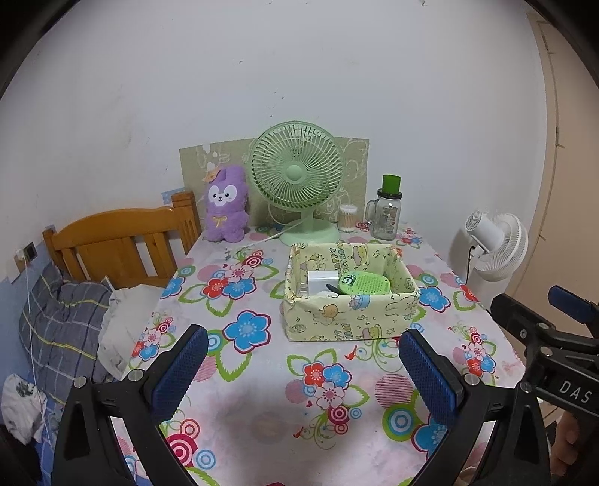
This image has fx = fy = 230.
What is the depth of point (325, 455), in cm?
20.0
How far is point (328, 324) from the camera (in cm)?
32.6
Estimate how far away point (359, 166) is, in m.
0.684
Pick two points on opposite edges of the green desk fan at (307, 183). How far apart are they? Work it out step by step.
True size ≈ 20.6 cm
Endpoints: (252, 183), (340, 183)
Size in pixels = 340 − 252 = 88 px
